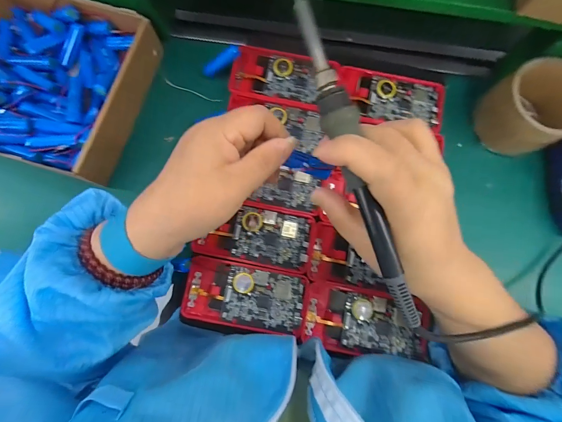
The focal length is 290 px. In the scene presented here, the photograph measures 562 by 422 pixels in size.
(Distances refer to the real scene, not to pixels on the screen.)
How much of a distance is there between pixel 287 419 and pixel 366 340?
0.400 feet

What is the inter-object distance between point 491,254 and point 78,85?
0.513 metres

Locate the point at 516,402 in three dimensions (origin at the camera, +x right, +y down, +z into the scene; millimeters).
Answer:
(171, 138, 218)

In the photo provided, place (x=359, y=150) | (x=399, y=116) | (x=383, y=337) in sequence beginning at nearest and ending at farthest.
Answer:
(x=359, y=150)
(x=383, y=337)
(x=399, y=116)

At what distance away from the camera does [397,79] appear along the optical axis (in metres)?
0.347

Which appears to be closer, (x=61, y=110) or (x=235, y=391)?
(x=235, y=391)

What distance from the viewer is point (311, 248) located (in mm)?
314

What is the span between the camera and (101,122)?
0.977ft

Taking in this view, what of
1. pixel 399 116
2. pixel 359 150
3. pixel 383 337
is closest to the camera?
pixel 359 150

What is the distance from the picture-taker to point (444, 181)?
0.588 ft

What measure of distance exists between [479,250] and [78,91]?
49.9cm

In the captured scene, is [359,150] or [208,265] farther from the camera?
[208,265]

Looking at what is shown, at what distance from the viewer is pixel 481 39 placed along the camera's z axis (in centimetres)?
34.3

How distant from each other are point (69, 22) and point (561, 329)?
0.566 m

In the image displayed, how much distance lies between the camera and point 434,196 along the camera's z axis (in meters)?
0.172

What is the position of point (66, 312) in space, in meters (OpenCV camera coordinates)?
(-0.137, 0.064, 0.187)

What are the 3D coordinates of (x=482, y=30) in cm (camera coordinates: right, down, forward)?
(23.0, -20.6, 33.6)

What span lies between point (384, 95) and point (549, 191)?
0.215m

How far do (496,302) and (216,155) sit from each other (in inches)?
8.98

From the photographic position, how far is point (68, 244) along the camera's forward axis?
0.194 metres

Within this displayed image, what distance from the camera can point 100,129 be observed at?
11.81 inches

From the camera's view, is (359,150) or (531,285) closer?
(359,150)

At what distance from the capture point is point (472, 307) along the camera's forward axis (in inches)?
8.48
